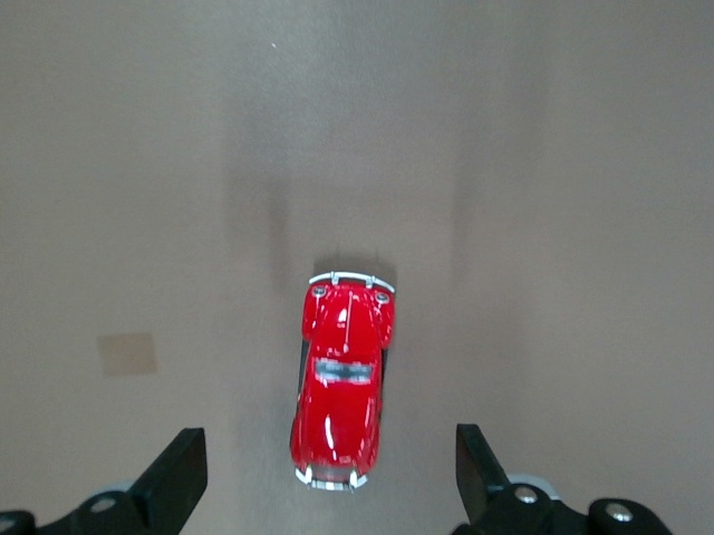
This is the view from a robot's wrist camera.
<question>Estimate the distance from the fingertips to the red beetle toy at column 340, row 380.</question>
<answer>About 38 mm from the red beetle toy at column 340, row 380.</answer>
